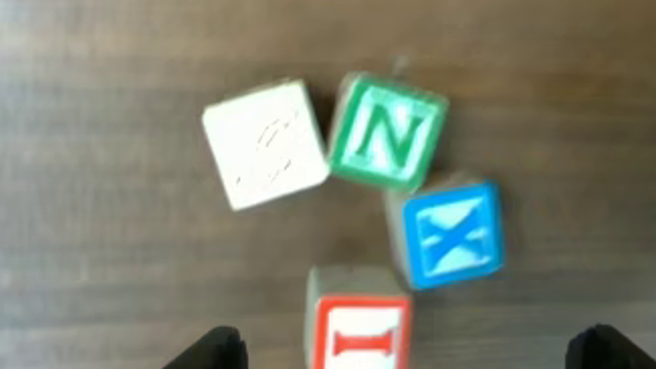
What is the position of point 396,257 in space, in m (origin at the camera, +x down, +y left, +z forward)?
(0.026, -0.025, 0.237)

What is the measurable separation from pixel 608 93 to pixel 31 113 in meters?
0.198

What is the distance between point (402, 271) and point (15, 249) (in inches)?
4.93

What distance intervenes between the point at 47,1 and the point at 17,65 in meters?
0.022

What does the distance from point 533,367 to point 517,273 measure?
0.040 metres

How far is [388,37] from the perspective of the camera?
22.2 centimetres

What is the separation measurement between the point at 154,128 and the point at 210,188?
2.7 centimetres

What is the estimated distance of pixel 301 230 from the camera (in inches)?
9.17

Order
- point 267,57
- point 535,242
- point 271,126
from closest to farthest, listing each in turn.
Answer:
point 271,126, point 267,57, point 535,242

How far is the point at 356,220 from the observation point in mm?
234

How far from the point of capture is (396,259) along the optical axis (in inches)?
9.37

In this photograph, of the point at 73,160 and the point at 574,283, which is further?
the point at 574,283

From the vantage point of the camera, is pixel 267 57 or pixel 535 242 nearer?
pixel 267 57

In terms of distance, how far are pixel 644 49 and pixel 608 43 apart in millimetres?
16

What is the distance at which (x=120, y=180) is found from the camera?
22.4 cm

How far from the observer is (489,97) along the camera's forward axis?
22.9 cm

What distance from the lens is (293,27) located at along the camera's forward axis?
218 millimetres

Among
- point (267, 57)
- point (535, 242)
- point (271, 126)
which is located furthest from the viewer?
point (535, 242)

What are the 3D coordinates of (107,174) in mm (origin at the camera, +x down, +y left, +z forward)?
(-4, 70, 223)

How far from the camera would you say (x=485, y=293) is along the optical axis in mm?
244

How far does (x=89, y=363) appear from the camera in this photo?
0.236m

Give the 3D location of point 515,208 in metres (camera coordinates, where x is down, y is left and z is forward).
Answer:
(0.009, -0.070, 0.238)

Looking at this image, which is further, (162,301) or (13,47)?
(162,301)
